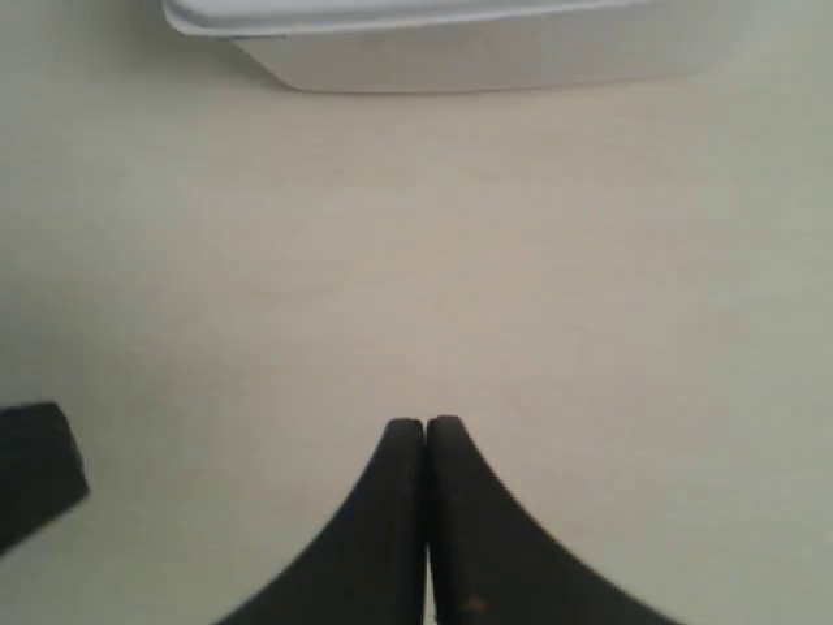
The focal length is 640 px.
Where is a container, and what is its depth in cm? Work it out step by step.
Location: (454, 38)
Opposite edges: (238, 46), (696, 46)
Apparent span = 696 - 238 = 458 px
Real span ≈ 14.0 cm
Distance from the camera = focal length · real span / apparent span = 640 · 14.0 / 458 = 19.6 cm
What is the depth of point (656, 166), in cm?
20.7
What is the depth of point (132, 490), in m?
0.250
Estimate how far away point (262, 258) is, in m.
0.247
